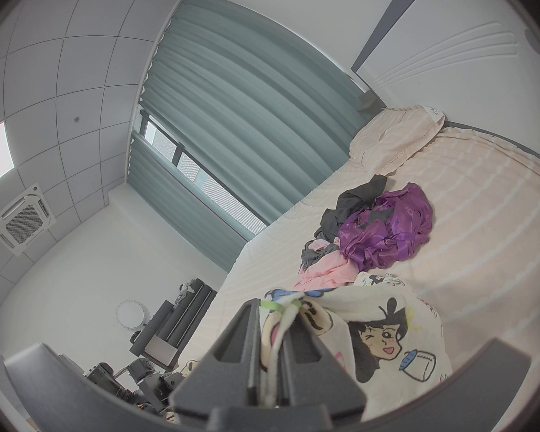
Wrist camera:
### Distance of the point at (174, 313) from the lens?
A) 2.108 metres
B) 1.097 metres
A)

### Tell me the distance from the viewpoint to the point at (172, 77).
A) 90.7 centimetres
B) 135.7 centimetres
B)

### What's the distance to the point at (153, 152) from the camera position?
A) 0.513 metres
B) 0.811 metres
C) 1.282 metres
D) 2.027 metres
D)

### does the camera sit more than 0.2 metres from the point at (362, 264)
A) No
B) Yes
B)

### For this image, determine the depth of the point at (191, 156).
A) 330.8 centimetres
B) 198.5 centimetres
B)

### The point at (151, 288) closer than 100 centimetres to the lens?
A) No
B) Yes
A)

